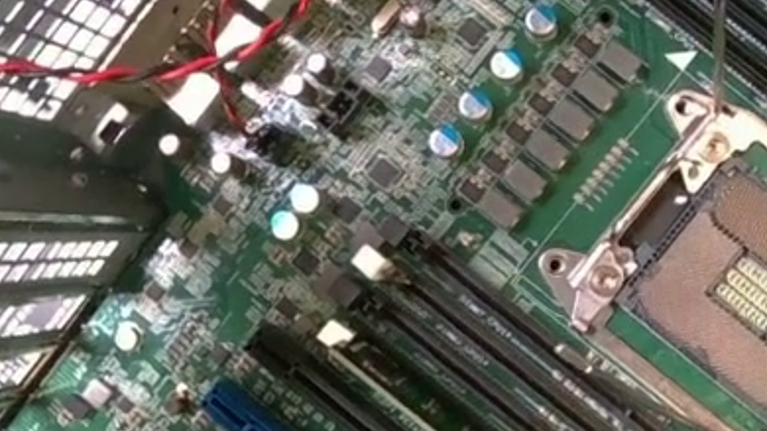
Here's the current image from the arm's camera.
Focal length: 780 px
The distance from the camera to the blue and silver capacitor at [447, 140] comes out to 21 cm.
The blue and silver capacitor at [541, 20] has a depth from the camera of 21 cm.
